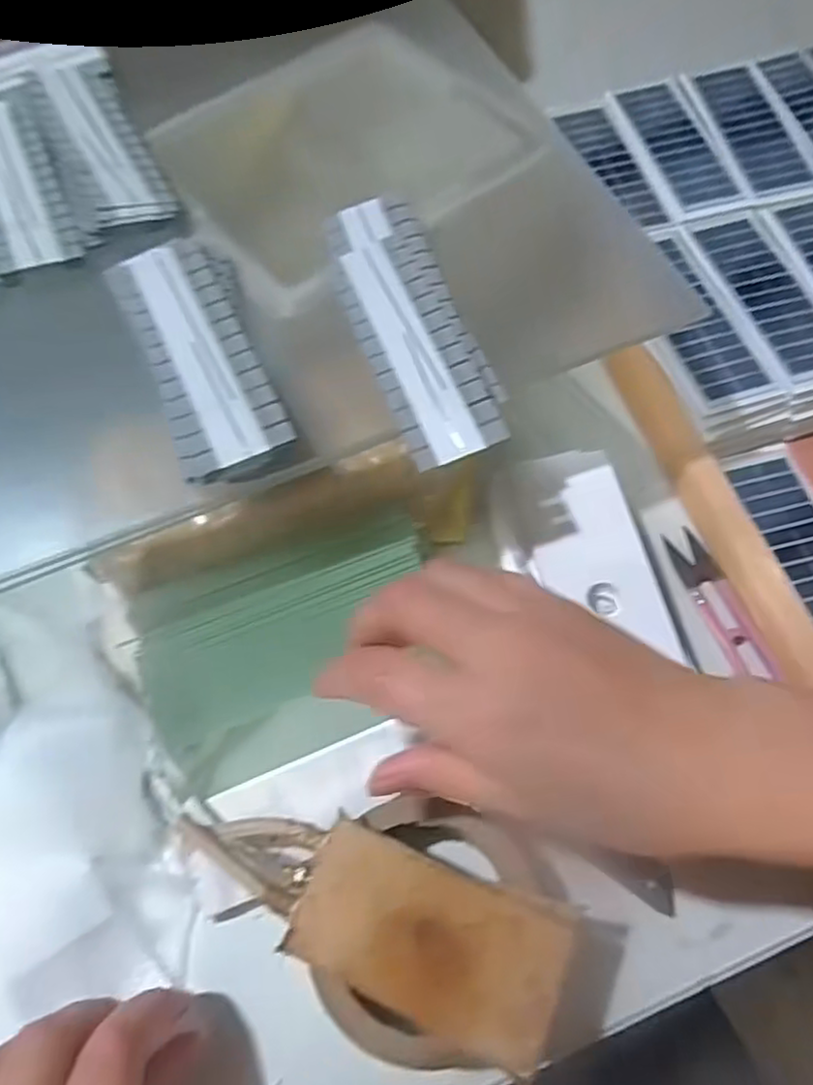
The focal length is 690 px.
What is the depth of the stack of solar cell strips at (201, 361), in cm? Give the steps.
Opposite edges: (159, 245), (252, 478)
Actual span ≈ 10.7 cm
Span in the image = √((252 − 159)² + (478 − 245)²) = 251 px
Distance from the camera = focal length × actual span ÷ span in the image = 690 × 10.7 ÷ 251 = 29.4 cm
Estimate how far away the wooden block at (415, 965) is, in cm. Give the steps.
Opposite edges: (298, 900), (561, 1005)
Actual span ≈ 10.4 cm
Span in the image = √((561 − 298)² + (1005 − 900)²) = 283 px
Distance from the camera = focal length × actual span ÷ span in the image = 690 × 10.4 ÷ 283 = 25.4 cm
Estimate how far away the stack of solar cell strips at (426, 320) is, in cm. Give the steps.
Opposite edges: (355, 205), (472, 456)
Actual span ≈ 12.2 cm
Span in the image = √((472 − 355)² + (456 − 205)²) = 277 px
Distance from the camera = focal length × actual span ÷ span in the image = 690 × 12.2 ÷ 277 = 30.4 cm
